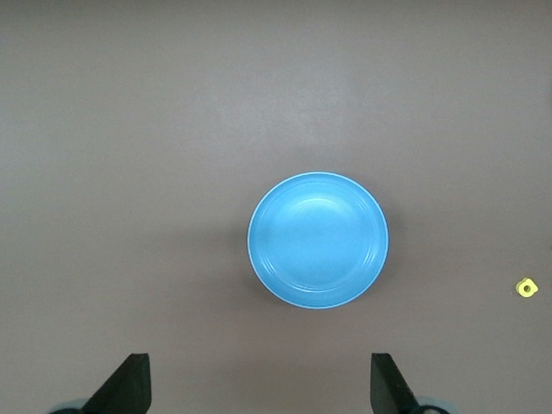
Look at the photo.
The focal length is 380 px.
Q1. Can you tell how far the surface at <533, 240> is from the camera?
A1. 21.1 in

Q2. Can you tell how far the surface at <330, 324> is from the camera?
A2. 22.2 in

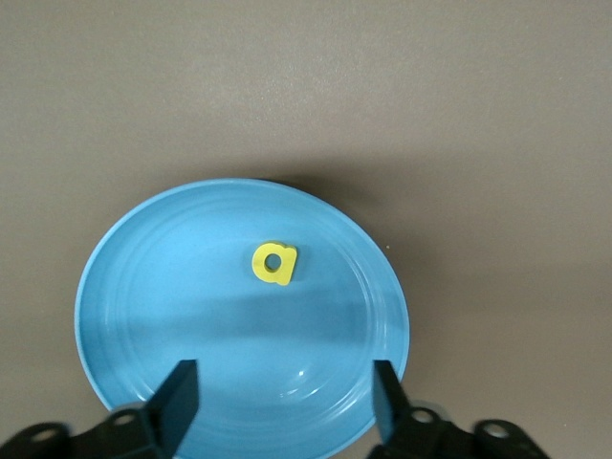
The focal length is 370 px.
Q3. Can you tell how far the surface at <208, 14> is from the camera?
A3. 7.7 in

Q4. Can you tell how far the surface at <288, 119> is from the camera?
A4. 8.3 in

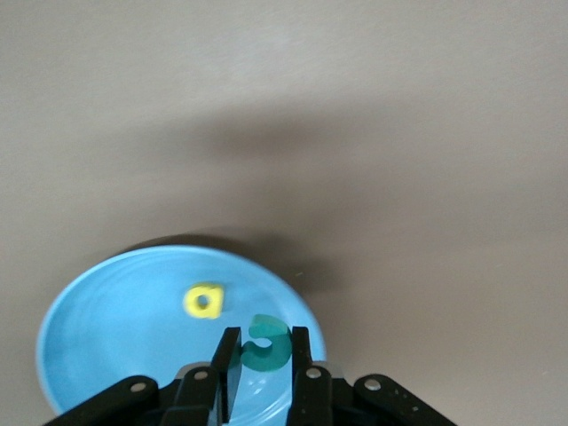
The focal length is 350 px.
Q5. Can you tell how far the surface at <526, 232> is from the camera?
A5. 10.1 in

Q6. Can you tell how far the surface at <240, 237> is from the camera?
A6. 9.5 in

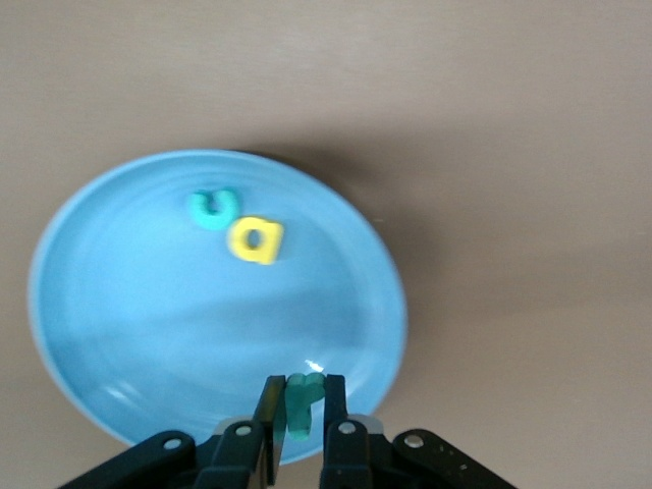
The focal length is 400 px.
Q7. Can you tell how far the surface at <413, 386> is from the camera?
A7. 10.2 in

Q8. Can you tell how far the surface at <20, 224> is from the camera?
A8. 8.4 in

